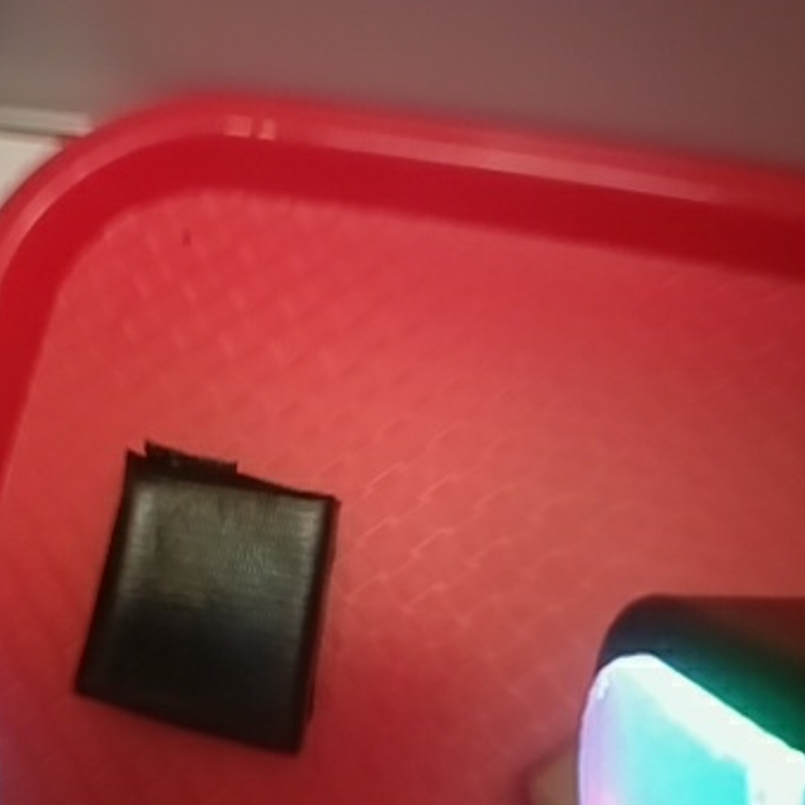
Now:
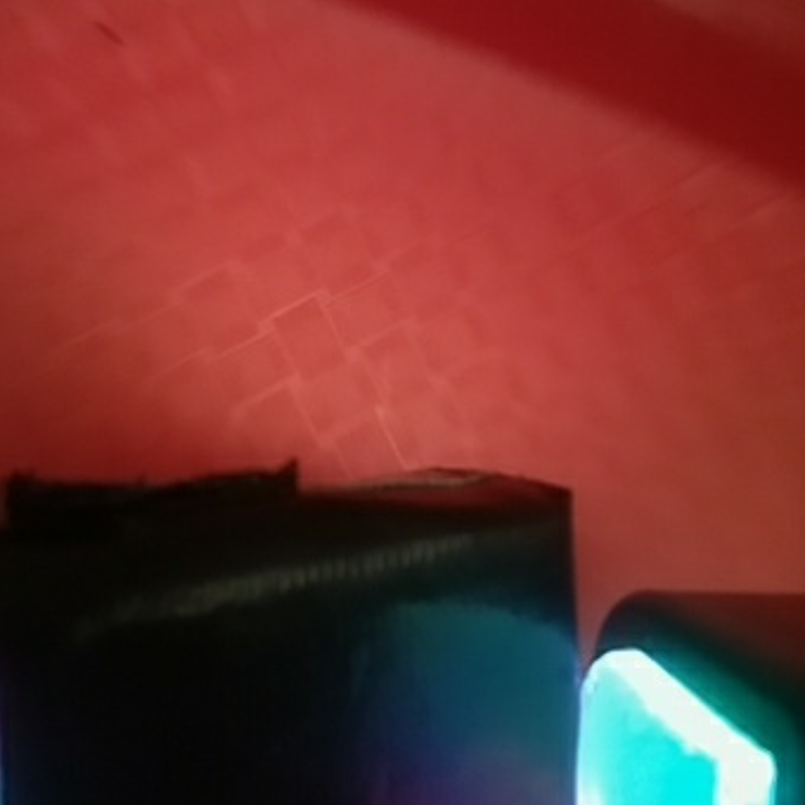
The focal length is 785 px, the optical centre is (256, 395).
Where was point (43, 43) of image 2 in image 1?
[153, 249]
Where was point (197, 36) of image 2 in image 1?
[233, 232]
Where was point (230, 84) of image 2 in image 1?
[253, 253]
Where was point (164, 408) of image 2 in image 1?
[236, 429]
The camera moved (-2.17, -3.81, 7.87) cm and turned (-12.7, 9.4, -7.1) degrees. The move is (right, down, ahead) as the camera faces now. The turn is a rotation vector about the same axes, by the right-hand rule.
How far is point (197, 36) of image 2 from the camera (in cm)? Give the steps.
Match in image 1: (233, 232)
Lens distortion: small
With the camera's turn undone = (233, 232) rotated by (12.7, -9.4, 7.1) degrees = (129, 24)
Disparity in x = 129 - 197 = -68 px
Pixels from centre = 129 - 256 = -127 px
Depth = (focal length × move right - pixels from centre × move ahead) / disparity = (785 × (-2.17) - (-127) × 7.87) / (-68) = (-1703.45 - (-999.49)) / (-68) = -703.96 / (-68) = 10.4 cm
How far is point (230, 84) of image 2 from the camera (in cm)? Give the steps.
Match in image 1: (253, 253)
Lens distortion: small
With the camera's turn undone = (253, 253) rotated by (12.7, -9.4, 7.1) degrees = (149, 52)
Disparity in x = 149 - 230 = -81 px
Pixels from centre = 149 - 256 = -107 px
Depth = (focal length × move right - pixels from centre × move ahead) / disparity = (785 × (-2.17) - (-107) × 7.87) / (-81) = (-1703.45 - (-842.09)) / (-81) = -861.36 / (-81) = 10.6 cm
